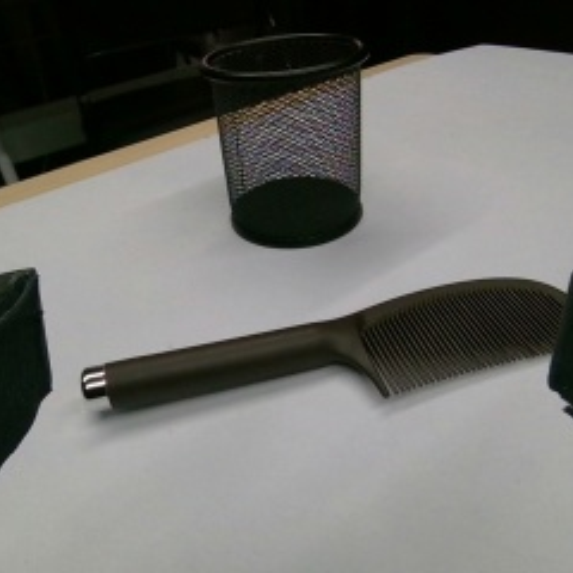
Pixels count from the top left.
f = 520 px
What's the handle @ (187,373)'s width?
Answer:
1.9 centimeters
